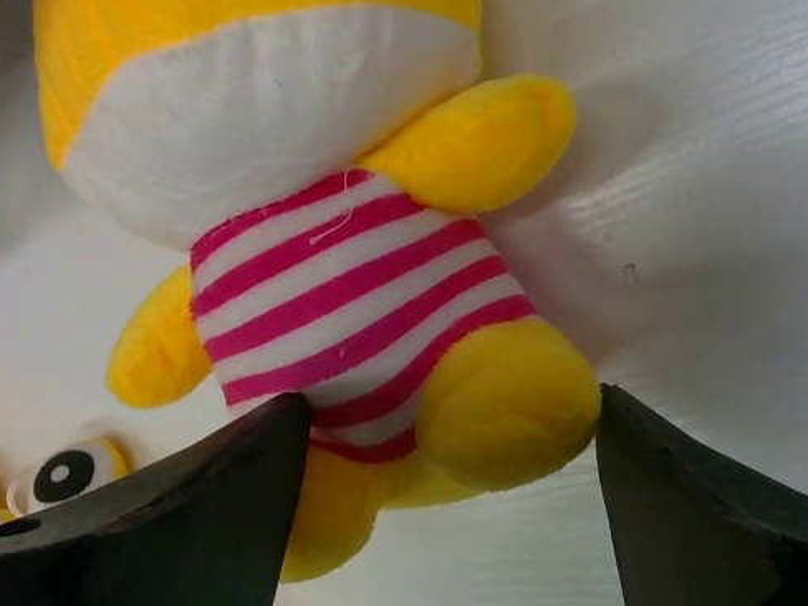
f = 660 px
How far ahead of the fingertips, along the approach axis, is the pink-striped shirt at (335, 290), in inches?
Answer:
0.5 inches
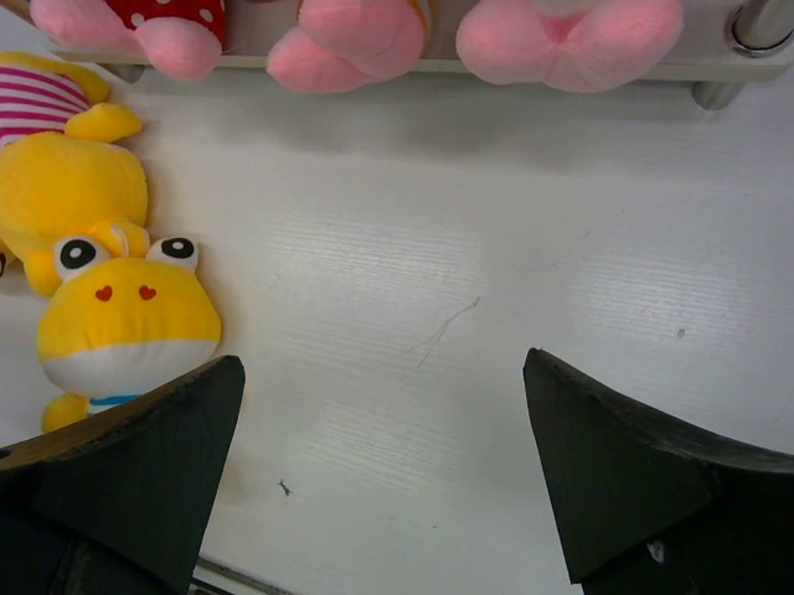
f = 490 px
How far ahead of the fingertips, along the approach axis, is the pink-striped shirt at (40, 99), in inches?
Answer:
10.8 inches
